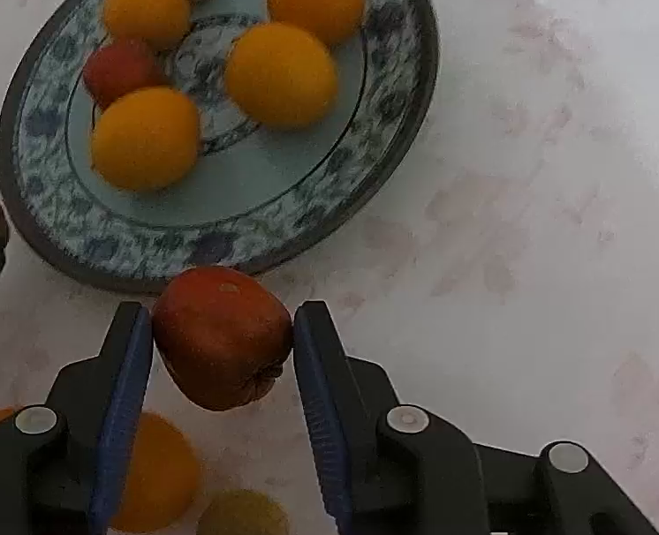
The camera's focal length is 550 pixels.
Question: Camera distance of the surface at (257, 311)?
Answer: 115 mm

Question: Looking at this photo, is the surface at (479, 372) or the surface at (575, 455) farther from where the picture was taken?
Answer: the surface at (479, 372)

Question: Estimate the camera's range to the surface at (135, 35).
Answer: 182 mm

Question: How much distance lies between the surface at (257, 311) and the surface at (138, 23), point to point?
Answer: 132 mm

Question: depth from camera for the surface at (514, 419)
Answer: 142 mm

